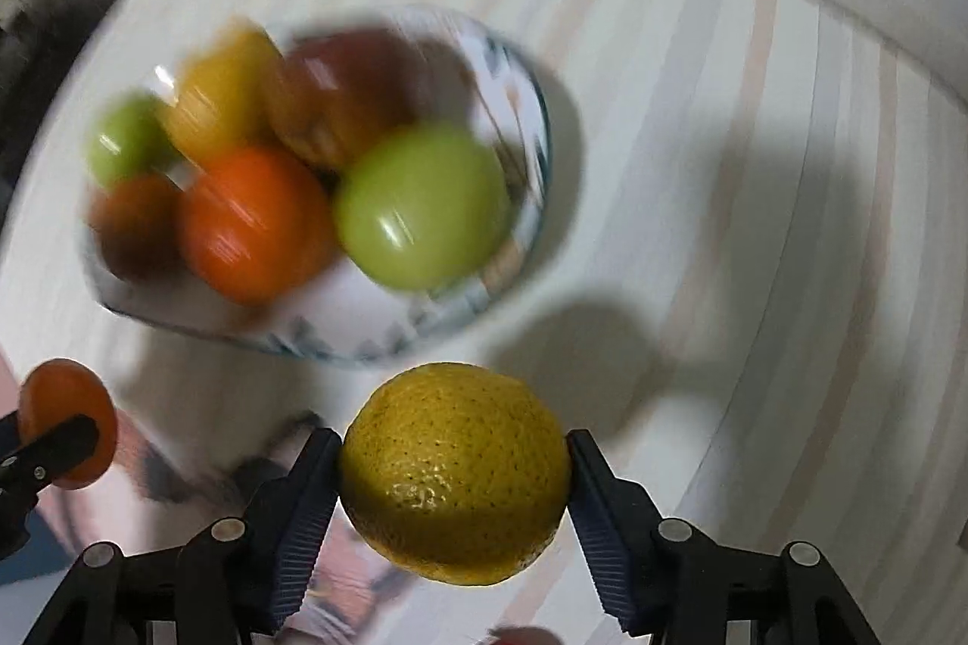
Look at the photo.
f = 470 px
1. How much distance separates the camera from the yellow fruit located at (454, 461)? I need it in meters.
0.087 meters
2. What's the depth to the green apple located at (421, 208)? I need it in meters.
0.131 meters
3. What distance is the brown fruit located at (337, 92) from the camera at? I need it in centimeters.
13.9 centimeters
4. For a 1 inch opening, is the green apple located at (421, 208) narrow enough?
No
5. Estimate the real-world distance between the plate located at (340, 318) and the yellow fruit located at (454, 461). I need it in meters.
0.111 meters
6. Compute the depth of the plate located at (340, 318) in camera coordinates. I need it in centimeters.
18.5 centimeters
